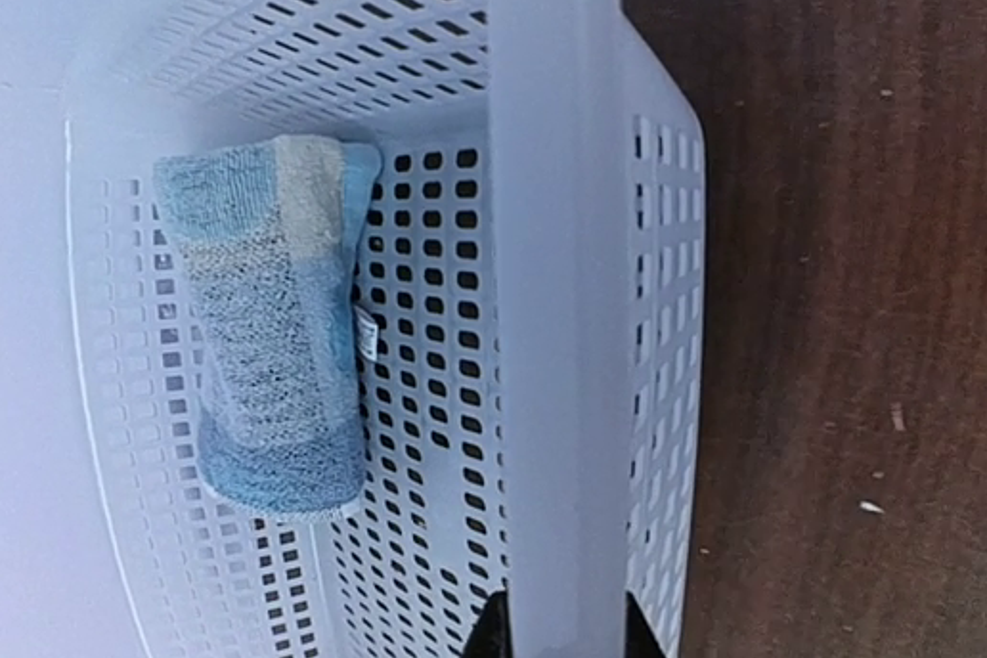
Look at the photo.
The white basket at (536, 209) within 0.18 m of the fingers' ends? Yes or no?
Yes
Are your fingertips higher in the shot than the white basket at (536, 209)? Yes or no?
No
